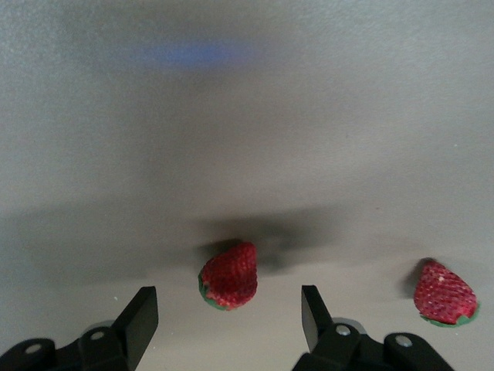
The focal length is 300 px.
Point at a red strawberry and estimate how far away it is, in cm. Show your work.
Pixel: (229, 275)
Opposite edges: (201, 295), (256, 265)
Span in the image = √((256 − 201)² + (295 − 265)²) = 63 px
True span ≈ 3.3 cm
Distance from the camera = focal length × true span ÷ span in the image = 300 × 3.3 ÷ 63 = 15.7 cm
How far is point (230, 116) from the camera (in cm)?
13.2
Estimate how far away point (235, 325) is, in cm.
21.1
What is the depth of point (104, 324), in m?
0.209
